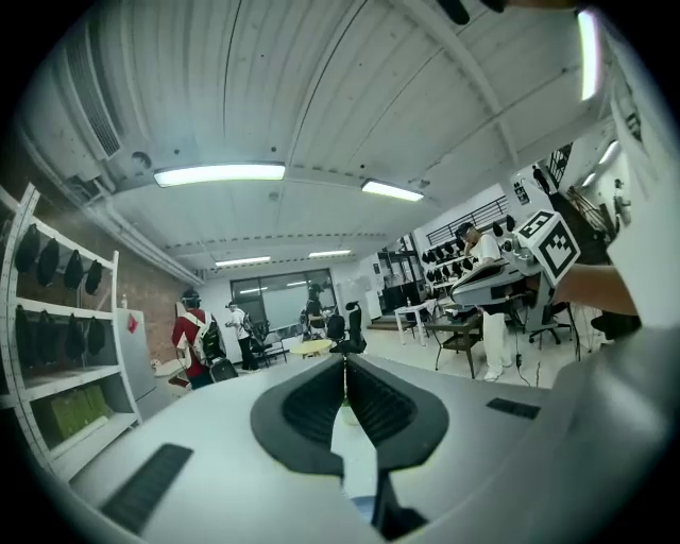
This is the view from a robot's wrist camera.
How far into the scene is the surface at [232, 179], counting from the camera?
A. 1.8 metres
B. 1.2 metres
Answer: B
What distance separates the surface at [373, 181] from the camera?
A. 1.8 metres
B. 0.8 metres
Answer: A
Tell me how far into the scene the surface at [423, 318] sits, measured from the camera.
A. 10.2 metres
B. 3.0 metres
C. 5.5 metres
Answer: B
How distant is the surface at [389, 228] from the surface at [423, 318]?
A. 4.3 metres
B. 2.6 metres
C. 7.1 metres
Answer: B
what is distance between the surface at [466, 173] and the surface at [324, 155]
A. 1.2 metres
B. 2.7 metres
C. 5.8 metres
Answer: B
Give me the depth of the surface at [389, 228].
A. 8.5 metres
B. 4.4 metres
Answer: B
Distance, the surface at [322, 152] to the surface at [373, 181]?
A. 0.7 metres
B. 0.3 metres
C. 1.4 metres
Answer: A
